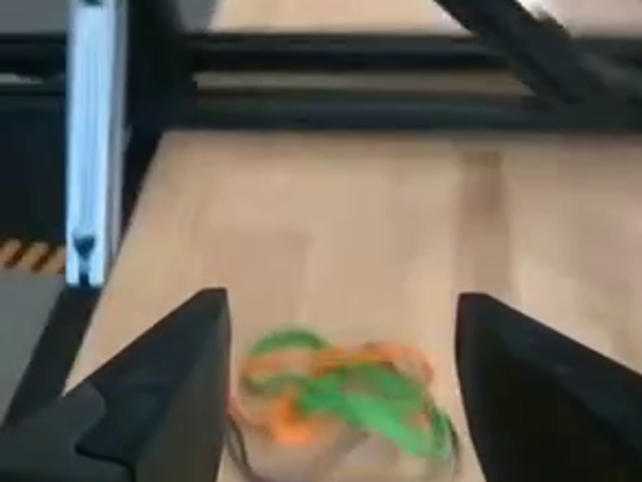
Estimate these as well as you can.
(1) Please verify whether the lens is less than 0.03 meters from the surface at <64, 434>. Return a boolean.
Solution: false
(2) Please verify whether the lens is less than 0.2 meters from the surface at <242, 47>. Return a boolean.
Solution: false
(3) Please verify whether the lens is less than 0.2 meters from the surface at <369, 139>. Return a boolean.
Solution: false
(4) Please verify whether the lens is less than 0.87 meters from the surface at <325, 193>. Return a boolean.
Solution: true
(5) Please verify whether the lens is less than 0.3 meters from the surface at <434, 69>. Return a boolean.
Solution: false
(6) Please verify whether the lens is less than 0.6 meters from the surface at <353, 353>. Return a boolean.
Solution: true
(7) In this picture, how far from the camera is the surface at <358, 141>? Reply in plain English.
Solution: From where the picture was taken, the surface at <358, 141> is about 0.385 meters away.
(8) How far is it from the surface at <358, 141> over to the surface at <64, 434>? Reply in plain English.
Solution: From the surface at <358, 141> to the surface at <64, 434> it is 0.333 meters.
